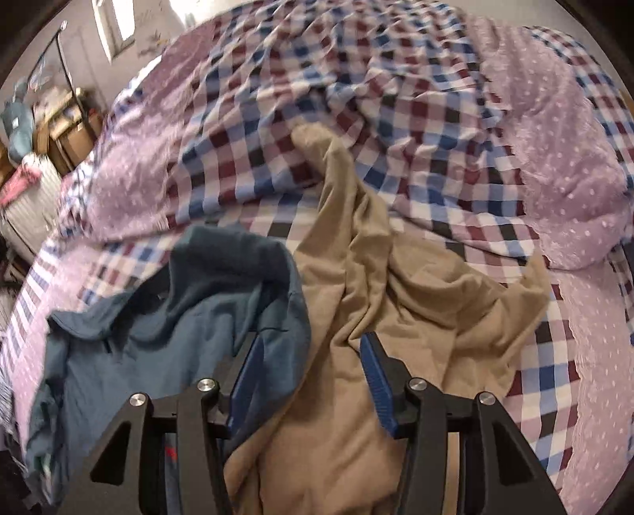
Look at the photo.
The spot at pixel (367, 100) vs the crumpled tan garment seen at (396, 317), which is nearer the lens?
the crumpled tan garment seen at (396, 317)
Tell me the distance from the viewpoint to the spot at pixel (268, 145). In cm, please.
27.3cm
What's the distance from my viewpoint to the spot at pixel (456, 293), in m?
0.167m
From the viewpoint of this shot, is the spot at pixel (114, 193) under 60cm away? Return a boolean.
true
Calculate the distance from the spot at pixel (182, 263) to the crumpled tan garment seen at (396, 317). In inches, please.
7.0in
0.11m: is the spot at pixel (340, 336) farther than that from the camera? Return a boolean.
true
